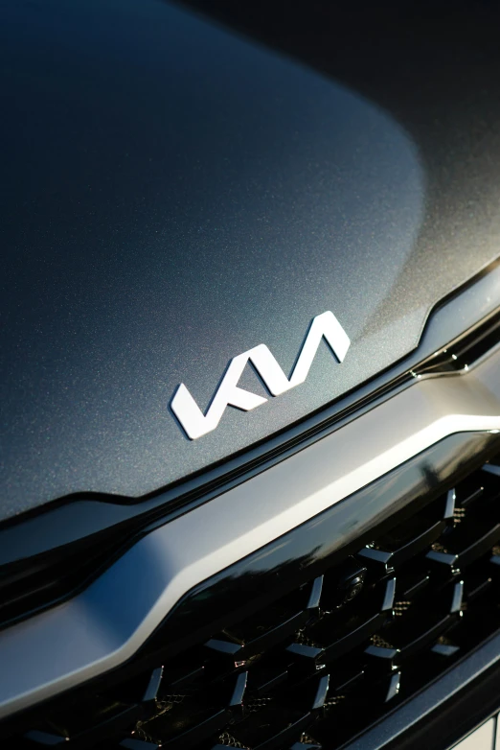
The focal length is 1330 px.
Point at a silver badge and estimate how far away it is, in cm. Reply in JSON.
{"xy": [264, 371], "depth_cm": 110.2}
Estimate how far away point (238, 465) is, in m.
1.080
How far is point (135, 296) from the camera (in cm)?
111.1
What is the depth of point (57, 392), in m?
1.054
